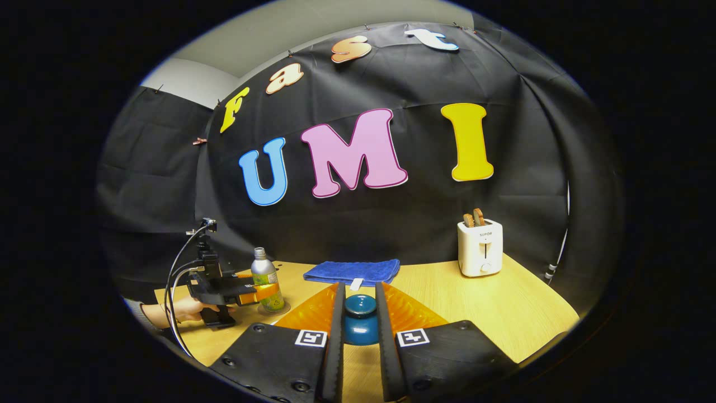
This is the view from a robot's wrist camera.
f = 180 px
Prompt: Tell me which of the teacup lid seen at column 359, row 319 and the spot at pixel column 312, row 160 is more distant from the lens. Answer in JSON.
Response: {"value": "spot at pixel column 312, row 160"}

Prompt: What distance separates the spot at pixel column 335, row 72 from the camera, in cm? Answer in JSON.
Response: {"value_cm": 65.3}

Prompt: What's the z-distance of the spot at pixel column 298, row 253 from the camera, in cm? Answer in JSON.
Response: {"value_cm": 83.8}

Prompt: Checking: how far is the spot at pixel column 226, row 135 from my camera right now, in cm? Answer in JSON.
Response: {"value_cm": 93.2}

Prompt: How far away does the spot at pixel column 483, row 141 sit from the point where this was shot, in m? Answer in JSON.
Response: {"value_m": 0.473}

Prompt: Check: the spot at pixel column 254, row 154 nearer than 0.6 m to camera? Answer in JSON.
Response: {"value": false}

